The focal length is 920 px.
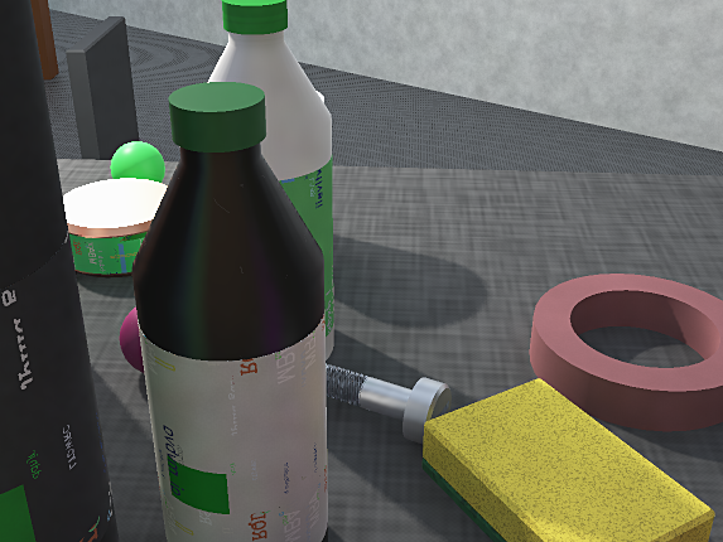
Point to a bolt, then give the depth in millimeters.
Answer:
(391,398), 436 millimeters

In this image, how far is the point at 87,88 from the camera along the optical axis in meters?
1.885

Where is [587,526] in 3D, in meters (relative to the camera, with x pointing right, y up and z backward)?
(0.087, -0.098, -0.355)

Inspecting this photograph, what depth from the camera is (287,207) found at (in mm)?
302

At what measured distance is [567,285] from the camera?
1.721 feet

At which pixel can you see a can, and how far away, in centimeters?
(110, 223), 56.6 centimeters

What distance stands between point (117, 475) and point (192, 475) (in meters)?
0.109

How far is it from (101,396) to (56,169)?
219 mm

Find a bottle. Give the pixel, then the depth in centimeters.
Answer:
(234, 353), 29.5 centimeters

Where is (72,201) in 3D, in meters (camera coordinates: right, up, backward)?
(-0.188, 0.046, -0.595)

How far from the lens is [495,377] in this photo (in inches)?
19.17

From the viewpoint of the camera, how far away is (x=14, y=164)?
0.820 ft

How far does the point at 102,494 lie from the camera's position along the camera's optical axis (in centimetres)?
32.8

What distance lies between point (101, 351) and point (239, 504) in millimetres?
209

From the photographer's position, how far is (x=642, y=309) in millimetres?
524

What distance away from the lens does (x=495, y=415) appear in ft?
1.360
